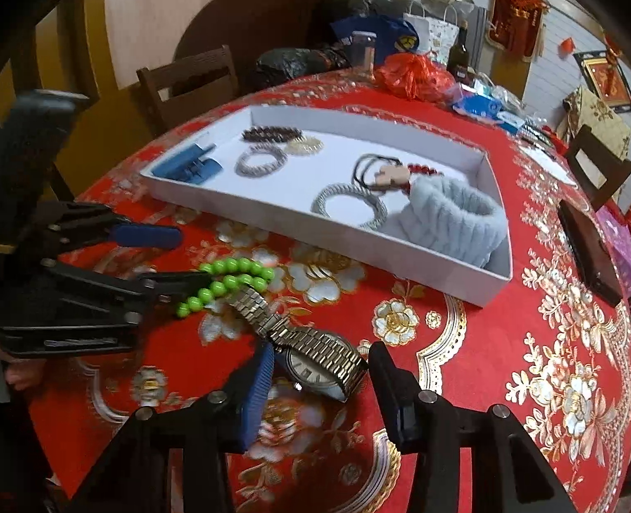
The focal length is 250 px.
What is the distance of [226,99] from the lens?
805 millimetres

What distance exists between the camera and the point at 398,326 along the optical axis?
142mm

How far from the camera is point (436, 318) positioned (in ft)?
0.473

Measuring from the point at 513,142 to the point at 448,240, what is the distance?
1.768 ft

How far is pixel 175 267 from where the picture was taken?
0.569 feet

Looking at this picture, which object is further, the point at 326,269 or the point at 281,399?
the point at 326,269

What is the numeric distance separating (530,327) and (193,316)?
0.240 meters

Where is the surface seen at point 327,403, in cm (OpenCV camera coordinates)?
(0.6, 7.4, 11.3)

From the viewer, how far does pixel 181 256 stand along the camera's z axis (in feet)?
0.592

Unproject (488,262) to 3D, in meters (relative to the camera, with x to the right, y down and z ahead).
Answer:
(0.126, 0.001, 0.156)

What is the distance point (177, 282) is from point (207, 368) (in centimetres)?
5.3

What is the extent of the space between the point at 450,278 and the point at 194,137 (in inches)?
12.32

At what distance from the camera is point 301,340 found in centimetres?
11.7

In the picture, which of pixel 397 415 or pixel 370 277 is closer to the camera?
pixel 397 415

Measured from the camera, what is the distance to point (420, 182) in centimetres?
16.5

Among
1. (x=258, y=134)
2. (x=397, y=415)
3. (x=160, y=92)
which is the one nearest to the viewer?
(x=397, y=415)

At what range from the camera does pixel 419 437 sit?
56 mm

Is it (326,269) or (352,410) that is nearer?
(352,410)

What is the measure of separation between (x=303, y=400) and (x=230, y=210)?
0.481 feet

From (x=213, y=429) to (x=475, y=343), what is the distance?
151 mm

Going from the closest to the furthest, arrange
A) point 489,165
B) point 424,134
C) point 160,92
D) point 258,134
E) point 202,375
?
point 202,375 → point 489,165 → point 424,134 → point 258,134 → point 160,92

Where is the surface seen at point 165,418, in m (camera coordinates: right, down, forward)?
(-0.049, 0.051, 0.059)

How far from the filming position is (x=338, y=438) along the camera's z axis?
0.330 ft
